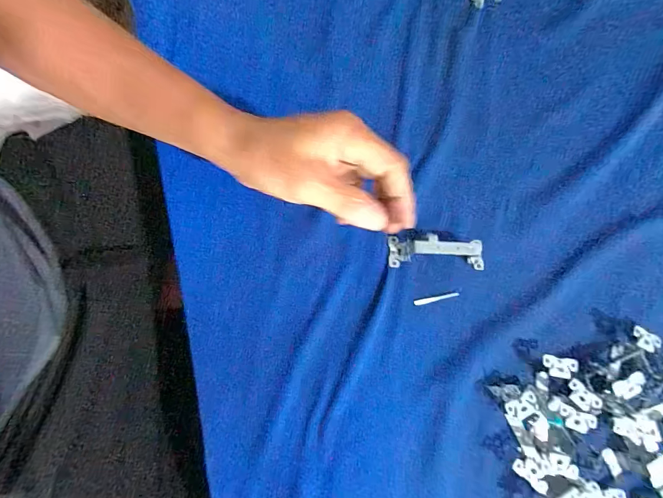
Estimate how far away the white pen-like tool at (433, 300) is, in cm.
38.7
